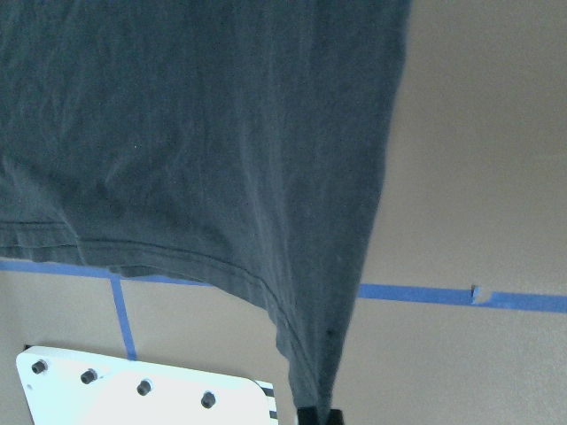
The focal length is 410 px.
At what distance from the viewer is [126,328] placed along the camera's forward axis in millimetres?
342

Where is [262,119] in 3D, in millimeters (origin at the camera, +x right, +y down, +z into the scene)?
(-13, -56, 247)

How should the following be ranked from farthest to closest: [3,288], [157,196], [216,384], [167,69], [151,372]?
[3,288]
[151,372]
[216,384]
[157,196]
[167,69]

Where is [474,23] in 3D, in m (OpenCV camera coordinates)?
(0.092, -0.092, 0.199)

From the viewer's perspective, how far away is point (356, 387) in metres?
0.28

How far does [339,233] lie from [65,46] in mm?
226

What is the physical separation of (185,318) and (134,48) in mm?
196

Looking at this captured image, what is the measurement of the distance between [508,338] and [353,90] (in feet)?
0.55

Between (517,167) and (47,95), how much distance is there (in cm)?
30.9

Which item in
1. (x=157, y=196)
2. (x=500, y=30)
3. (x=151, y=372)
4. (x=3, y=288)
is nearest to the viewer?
(x=500, y=30)

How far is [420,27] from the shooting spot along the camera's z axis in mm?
207

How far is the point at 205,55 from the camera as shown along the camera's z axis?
24.9cm

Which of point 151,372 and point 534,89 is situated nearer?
point 534,89

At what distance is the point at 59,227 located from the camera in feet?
1.06

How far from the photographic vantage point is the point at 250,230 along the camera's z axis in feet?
0.89

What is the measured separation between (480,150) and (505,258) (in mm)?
62

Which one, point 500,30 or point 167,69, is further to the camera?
point 167,69

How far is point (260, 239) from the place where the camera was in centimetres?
26.5

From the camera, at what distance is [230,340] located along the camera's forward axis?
306mm

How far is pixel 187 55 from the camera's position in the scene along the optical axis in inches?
9.95

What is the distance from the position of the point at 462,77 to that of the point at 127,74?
0.671ft

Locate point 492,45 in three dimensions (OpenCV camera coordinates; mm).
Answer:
(101, -81, 199)
